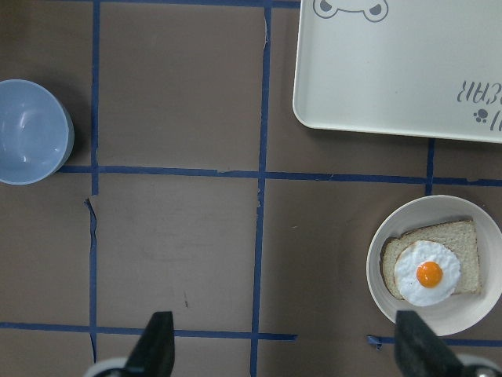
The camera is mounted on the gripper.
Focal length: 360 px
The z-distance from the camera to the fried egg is 49.9 centimeters.
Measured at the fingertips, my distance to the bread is 44.0 centimeters.
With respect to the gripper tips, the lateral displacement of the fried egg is 22.5 centimeters right.
